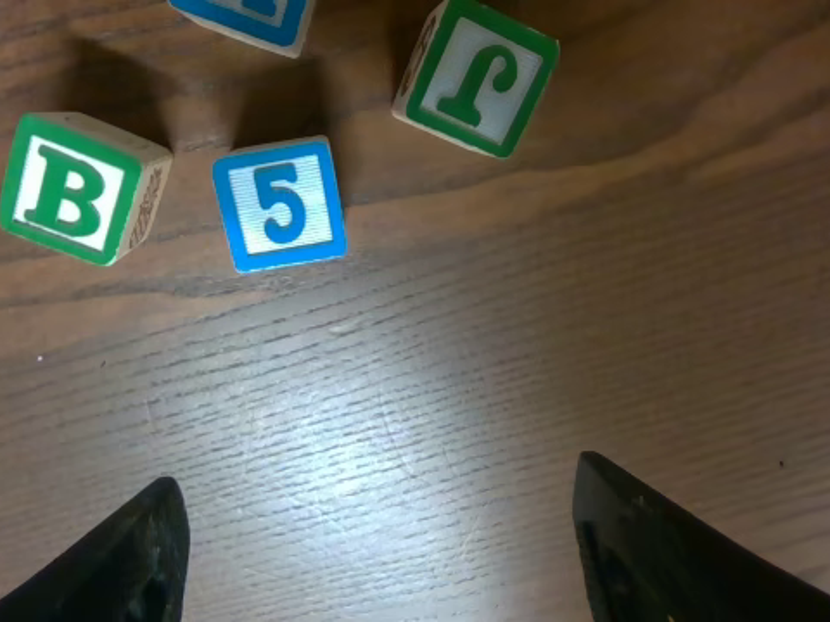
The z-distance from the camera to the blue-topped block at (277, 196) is 5.5in.
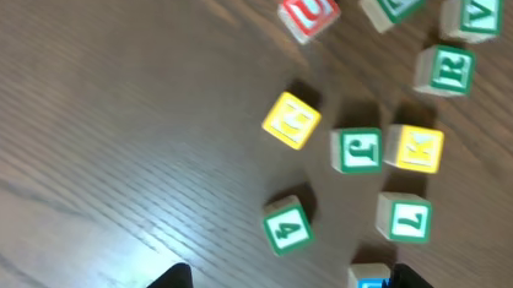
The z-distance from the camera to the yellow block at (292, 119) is 10.7in.
